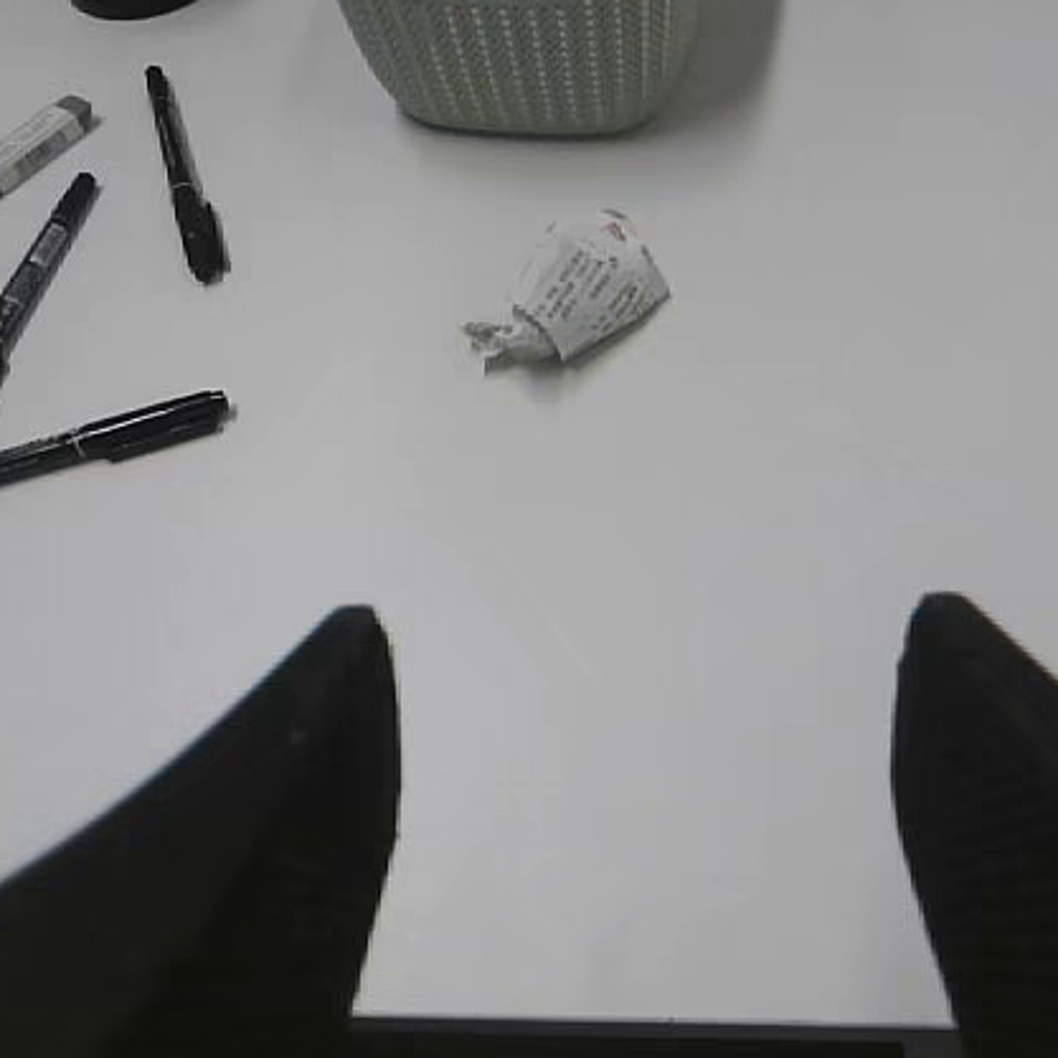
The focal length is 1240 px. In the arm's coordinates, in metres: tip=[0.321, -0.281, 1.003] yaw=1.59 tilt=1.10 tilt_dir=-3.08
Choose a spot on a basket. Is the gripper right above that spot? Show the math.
Basket: pixel (513, 3)
Spot straight below the gripper: below the image
Offset right in the image ≈ -0.054 m
Offset up in the image ≈ 0.350 m
Image right, in the arm's axes = (cos(yaw), sin(yaw)) = (cos(1.59), sin(1.59)) = (-0.019, 1.000)
Image up, in the arm's axes = (-sin(yaw), cos(yaw)) = (-1.000, -0.019)
Move = offset right * image right + offset up * image up = -0.054 * (-0.019, 1.000) + 0.350 * (-1.000, -0.019) = (-0.349, -0.061) m
Target = tip + move = (0.321, -0.281) + (-0.349, -0.061) = (-0.028, -0.342) m
Length of the move = sqrt((-0.349)^2 + (-0.061)^2) = 0.354 m
Lined up (within 0.02 m)? 0.354 >= 0.02, so no
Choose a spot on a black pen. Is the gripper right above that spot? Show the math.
Black pen: pixel (196, 219)
Spot straight below the gripper: below the image
Offset right in the image ≈ -0.186 m
Offset up in the image ≈ 0.316 m
Image right, in the arm's axes = (cos(yaw), sin(yaw)) = (cos(1.59), sin(1.59)) = (-0.019, 1.000)
Image up, in the arm's axes = (-sin(yaw), cos(yaw)) = (-1.000, -0.019)
Move = offset right * image right + offset up * image up = -0.186 * (-0.019, 1.000) + 0.316 * (-1.000, -0.019) = (-0.312, -0.192) m
Target = tip + move = (0.321, -0.281) + (-0.312, -0.192) = (0.009, -0.473) m
Length of the move = sqrt((-0.312)^2 + (-0.192)^2) = 0.366 m
Lined up (within 0.02 m)? 0.366 >= 0.02, so no
